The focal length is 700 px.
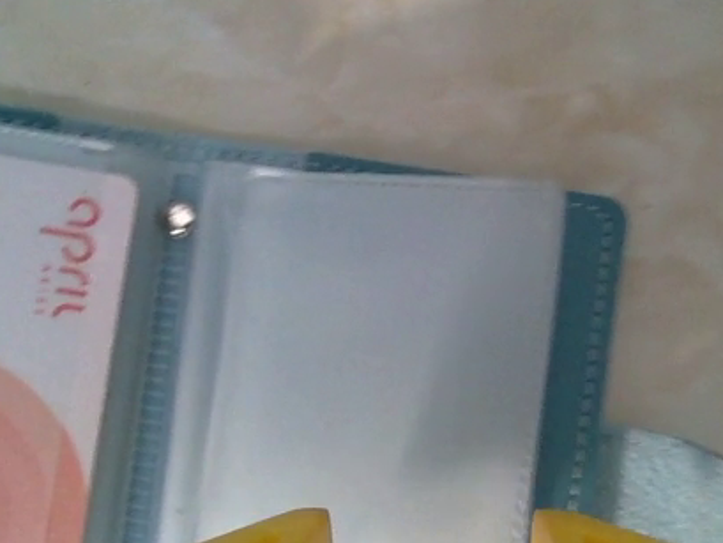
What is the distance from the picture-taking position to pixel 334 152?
0.424ft

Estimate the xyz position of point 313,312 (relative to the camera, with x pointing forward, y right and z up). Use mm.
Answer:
(121, -8, -7)

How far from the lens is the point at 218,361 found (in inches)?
4.74

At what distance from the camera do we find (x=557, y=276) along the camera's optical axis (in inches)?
4.86

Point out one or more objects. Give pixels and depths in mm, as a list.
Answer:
- empty sleeve (377, 365): 120 mm

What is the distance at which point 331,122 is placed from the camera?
0.130 meters

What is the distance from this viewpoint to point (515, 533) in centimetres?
12.2

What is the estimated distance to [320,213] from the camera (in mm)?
124

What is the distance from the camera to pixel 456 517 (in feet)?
0.392

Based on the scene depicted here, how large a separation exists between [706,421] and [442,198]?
0.066 m

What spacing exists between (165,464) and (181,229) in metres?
0.040

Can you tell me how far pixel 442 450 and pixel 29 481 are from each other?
68 millimetres

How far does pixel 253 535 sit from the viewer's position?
0.083 metres

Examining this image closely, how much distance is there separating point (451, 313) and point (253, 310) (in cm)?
3.4

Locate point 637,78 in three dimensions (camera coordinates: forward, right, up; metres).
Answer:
(0.128, 0.052, 0.037)
